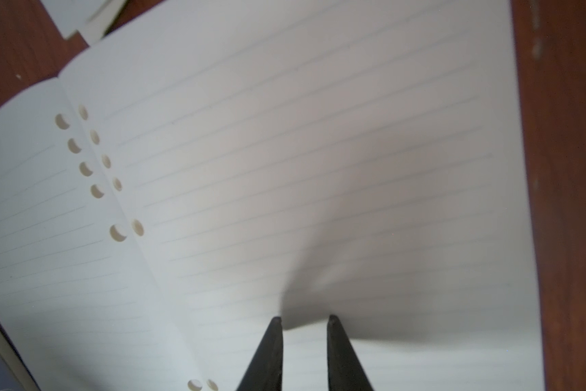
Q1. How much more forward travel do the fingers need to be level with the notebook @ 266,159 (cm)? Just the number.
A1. 1.8

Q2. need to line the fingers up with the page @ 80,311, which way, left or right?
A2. left

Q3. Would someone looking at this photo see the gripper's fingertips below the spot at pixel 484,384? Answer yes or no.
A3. no

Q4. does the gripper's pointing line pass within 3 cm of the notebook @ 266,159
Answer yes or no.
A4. no

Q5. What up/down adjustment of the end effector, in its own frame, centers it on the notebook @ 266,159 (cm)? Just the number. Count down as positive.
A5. -6.3

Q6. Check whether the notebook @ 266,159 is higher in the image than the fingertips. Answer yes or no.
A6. yes

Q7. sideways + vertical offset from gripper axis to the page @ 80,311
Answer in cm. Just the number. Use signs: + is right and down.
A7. (-13.0, 2.1)

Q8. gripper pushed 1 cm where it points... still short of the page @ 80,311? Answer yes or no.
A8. yes

